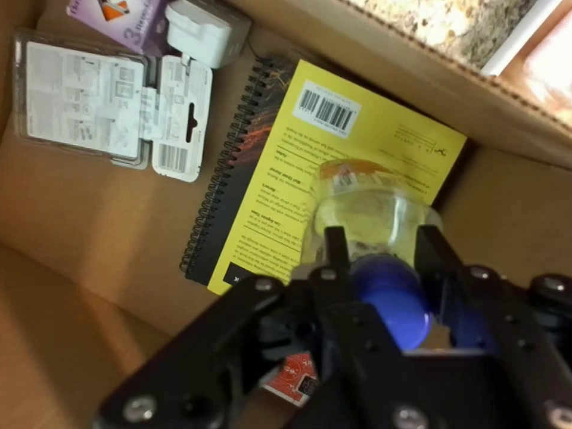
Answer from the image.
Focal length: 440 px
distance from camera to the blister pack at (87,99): 38.1cm.
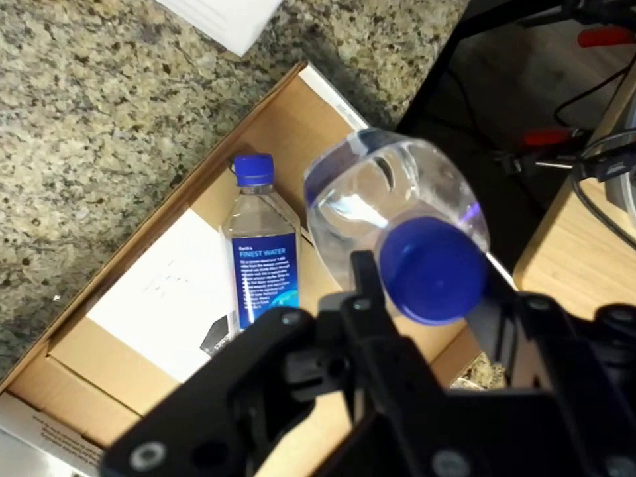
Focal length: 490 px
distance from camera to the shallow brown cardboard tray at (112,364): 44.4cm.
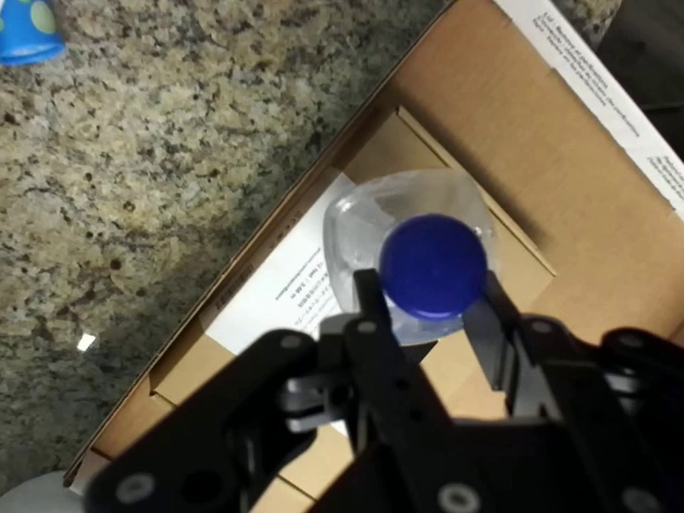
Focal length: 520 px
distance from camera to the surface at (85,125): 30.4cm.
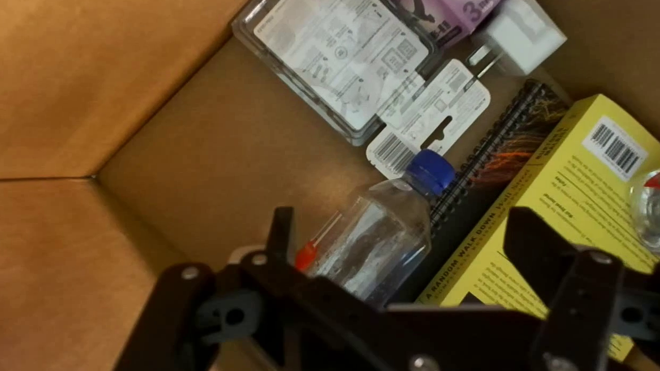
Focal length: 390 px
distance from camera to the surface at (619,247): 28.8cm.
